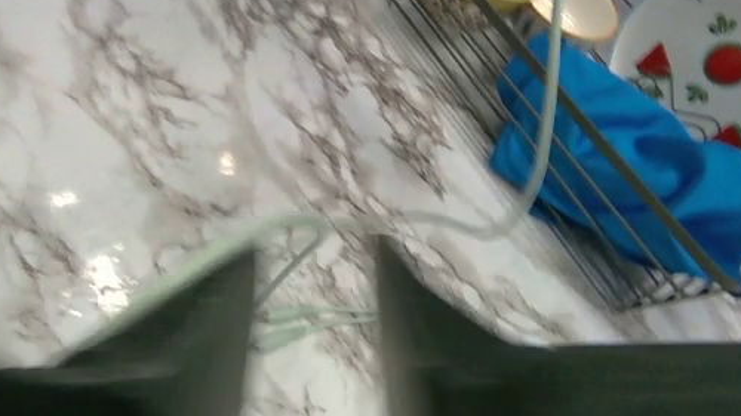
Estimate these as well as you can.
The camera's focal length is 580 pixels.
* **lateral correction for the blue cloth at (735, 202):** 28.1 cm to the right.
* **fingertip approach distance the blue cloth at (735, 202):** 15.7 cm.
